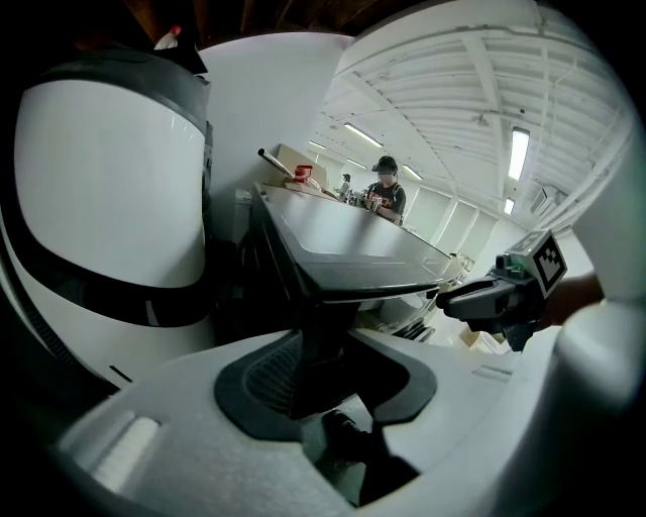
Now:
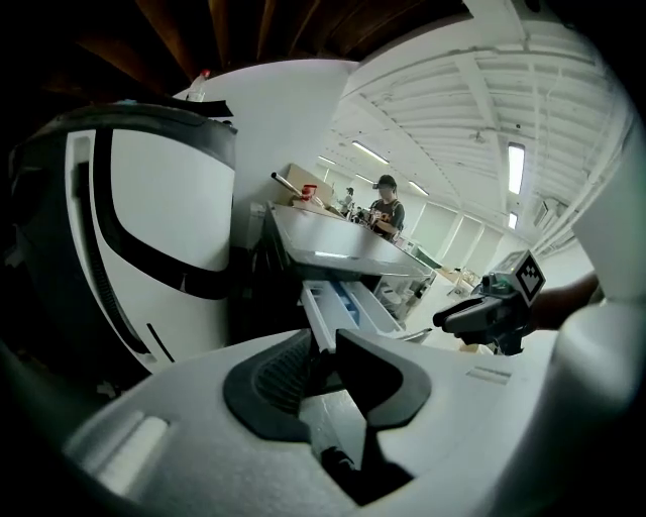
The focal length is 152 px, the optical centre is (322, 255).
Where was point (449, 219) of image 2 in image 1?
[443, 204]
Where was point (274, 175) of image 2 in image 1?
[261, 152]
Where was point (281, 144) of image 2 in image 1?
[268, 122]
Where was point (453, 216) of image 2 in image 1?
[447, 201]
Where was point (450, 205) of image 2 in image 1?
[445, 190]
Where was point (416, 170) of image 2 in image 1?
[411, 153]
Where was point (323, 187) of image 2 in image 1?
[318, 169]
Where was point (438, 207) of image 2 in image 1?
[432, 192]
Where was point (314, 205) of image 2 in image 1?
[310, 187]
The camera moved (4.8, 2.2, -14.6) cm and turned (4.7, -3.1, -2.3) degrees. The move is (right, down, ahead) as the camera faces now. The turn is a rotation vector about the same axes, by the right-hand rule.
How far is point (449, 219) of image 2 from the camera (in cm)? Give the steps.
In image 1: (443, 204)
Lens distortion: too large to triangulate
Depth by eye: about 449.5 cm
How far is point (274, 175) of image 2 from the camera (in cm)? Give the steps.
In image 1: (261, 152)
Lens distortion: too large to triangulate
Depth by eye: about 79.4 cm
